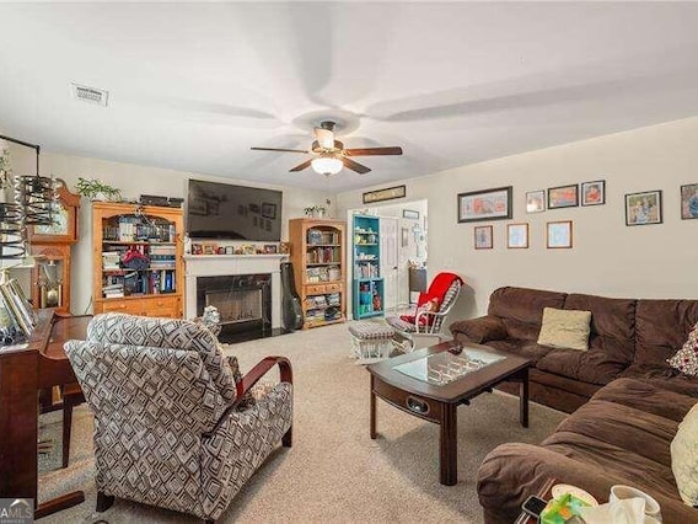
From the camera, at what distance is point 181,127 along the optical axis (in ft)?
10.6

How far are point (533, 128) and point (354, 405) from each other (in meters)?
2.98

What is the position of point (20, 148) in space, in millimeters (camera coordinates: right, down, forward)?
(-3561, -1230, 3869)

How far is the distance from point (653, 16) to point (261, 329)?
5490 millimetres

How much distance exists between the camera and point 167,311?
4.58 meters

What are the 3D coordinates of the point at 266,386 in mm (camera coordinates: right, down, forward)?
(-556, 838, 2388)

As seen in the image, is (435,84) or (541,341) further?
(541,341)

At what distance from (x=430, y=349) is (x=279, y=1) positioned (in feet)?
8.38

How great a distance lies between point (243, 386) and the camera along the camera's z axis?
181cm

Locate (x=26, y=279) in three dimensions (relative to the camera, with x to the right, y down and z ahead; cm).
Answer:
(-341, 19, 378)

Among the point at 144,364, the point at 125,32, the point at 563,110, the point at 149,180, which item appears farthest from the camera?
the point at 149,180

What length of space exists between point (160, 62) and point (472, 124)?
248 cm

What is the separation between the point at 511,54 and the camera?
80.8 inches

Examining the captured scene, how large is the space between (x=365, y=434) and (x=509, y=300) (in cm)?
226

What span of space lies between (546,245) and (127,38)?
4.10 metres

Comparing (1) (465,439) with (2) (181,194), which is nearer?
(1) (465,439)

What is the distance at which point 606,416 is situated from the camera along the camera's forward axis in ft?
5.98

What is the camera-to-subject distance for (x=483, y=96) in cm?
260

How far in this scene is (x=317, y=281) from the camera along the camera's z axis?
6201mm

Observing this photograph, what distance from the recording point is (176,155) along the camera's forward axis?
13.7ft

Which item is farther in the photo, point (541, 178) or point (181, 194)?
point (181, 194)

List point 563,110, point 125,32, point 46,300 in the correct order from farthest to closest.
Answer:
point 46,300, point 563,110, point 125,32

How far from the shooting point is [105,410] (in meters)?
1.66
